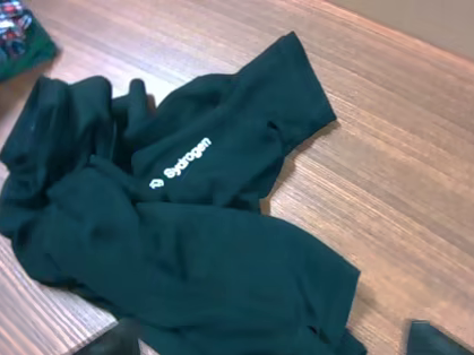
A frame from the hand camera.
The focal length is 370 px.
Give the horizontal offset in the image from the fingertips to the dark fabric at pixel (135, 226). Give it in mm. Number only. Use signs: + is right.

-140

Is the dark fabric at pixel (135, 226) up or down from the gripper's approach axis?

down

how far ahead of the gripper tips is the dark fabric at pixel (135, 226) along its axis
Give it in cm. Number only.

23.3

